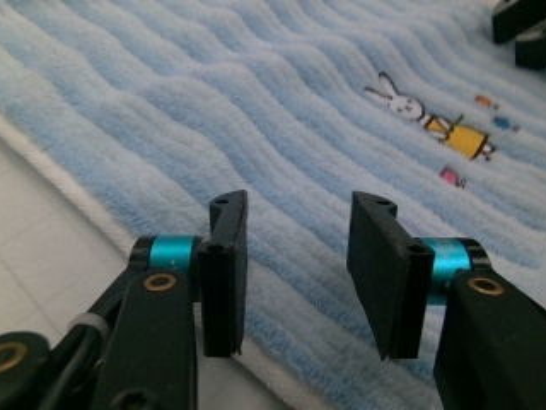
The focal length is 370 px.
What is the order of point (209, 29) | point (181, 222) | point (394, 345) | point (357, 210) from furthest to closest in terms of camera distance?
point (209, 29) > point (181, 222) > point (357, 210) > point (394, 345)

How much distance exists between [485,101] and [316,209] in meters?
0.117

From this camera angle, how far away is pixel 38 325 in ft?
0.306

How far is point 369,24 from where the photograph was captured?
0.663ft

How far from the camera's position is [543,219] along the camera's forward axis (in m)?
0.143

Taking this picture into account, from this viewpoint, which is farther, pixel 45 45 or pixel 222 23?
pixel 222 23

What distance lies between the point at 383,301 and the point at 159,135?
100mm

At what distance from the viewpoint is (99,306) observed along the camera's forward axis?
0.215 ft

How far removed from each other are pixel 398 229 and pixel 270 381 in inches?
1.99

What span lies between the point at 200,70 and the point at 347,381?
0.133 meters

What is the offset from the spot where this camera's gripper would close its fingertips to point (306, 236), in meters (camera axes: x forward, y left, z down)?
(0.008, -0.004, 0.003)

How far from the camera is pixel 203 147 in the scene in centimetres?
13.7

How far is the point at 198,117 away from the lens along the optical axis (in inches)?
5.75

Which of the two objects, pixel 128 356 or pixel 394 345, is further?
pixel 394 345

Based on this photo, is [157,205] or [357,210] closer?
[357,210]

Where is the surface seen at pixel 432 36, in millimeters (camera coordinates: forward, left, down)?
(204, -87, -92)

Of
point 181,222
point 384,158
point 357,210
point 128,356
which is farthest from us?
point 384,158

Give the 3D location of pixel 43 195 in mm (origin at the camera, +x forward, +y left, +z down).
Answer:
(115, 73, -3)

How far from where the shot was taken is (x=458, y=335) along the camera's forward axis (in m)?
0.064

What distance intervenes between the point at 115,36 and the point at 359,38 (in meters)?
0.118

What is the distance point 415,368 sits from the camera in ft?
0.304

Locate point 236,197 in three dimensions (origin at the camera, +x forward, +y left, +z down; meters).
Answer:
(0.094, 0.009, -0.002)

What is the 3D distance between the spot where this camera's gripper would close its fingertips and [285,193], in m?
0.021

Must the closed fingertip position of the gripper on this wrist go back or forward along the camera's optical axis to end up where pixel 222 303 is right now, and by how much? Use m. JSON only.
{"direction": "back", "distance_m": 0.042}

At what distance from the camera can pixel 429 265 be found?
69 mm

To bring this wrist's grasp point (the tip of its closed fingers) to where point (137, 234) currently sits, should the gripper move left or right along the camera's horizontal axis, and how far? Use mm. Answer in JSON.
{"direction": "left", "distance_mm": 48}

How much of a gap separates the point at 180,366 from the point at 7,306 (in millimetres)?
73
